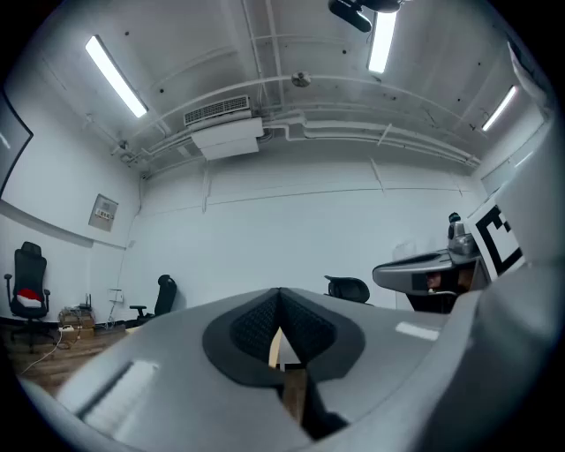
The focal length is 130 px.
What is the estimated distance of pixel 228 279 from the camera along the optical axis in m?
1.510

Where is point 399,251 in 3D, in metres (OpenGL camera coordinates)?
(1.586, -0.362, -1.398)

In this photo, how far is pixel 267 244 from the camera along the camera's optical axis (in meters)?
1.622

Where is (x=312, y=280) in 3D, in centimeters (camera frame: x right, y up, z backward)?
(38.0, -64.7, -143.4)

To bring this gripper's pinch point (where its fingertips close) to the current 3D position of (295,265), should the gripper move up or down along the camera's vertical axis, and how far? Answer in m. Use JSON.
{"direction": "down", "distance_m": 0.431}

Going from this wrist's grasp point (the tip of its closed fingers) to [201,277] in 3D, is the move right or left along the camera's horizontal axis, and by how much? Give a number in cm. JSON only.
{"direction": "left", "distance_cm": 103.2}

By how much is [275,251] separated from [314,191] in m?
0.991

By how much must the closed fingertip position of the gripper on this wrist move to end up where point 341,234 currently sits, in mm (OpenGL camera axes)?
(765, -79, -1475)

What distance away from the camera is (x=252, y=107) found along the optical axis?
154.3 cm

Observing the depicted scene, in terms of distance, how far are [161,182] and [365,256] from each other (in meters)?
3.933

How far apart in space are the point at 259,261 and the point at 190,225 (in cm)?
123.1

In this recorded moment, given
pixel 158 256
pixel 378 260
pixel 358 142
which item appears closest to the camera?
pixel 378 260

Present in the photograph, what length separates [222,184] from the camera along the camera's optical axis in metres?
2.020

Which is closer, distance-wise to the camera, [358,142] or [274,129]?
[274,129]

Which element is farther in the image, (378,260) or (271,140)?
(271,140)

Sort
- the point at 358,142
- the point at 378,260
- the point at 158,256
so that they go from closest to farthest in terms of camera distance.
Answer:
1. the point at 378,260
2. the point at 158,256
3. the point at 358,142

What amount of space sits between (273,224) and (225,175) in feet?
4.055

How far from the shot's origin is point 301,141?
221.1 centimetres

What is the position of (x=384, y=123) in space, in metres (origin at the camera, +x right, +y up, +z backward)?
(1.857, 1.792, -1.654)

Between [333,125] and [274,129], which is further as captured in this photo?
[274,129]

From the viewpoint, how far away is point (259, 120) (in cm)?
145.0

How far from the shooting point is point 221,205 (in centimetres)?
187.6

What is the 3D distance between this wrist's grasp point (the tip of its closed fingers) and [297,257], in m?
1.483

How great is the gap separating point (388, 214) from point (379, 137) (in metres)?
1.183

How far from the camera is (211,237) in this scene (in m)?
1.718

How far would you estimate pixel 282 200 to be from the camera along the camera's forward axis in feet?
5.944

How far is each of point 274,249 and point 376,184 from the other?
1.857 meters
